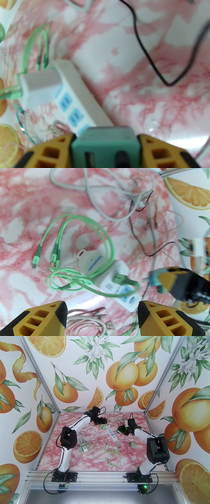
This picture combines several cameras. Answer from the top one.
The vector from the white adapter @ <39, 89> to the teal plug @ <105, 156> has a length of 12.1 cm.
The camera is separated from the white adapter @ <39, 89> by 15.7 cm.
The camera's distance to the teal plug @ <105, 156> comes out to 7.0 cm.
